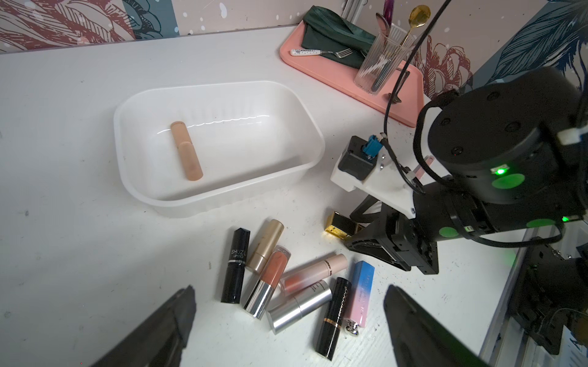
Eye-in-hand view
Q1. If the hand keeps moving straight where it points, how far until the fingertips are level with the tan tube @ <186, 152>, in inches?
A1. approx. 8.1 inches

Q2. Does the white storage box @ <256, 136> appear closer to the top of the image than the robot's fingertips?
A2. yes

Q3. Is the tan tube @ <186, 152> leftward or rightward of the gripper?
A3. left

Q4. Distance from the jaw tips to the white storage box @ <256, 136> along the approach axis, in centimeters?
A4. approx. 28.1 centimeters

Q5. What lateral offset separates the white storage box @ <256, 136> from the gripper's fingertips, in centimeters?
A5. 5.8 centimeters left

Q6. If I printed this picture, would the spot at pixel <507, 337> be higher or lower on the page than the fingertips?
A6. lower

